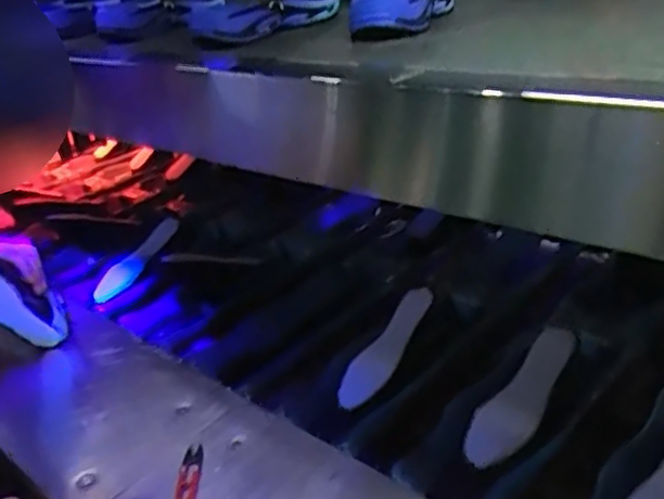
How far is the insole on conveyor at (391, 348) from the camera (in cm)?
95.5
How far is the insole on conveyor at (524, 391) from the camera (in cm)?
82.5
